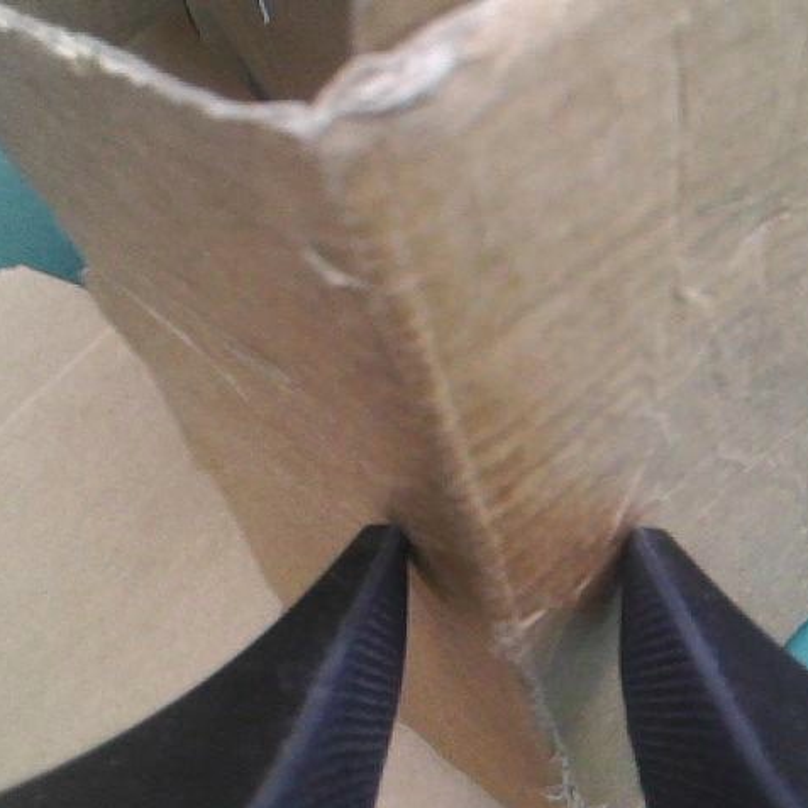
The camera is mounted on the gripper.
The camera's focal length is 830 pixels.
Looking at the image, how far left or right of the fingertips is the brown cut-board box at pixel x=573, y=271 in inches? Leave out the unit. Use signs: + is right. 0.2
Up or down, in the image from the gripper's camera, to point the fingers at the brown cut-board box at pixel x=573, y=271? up
What distance is the brown cut-board box at pixel x=573, y=271 from the camera at in inches? Leave out the unit. 3.3
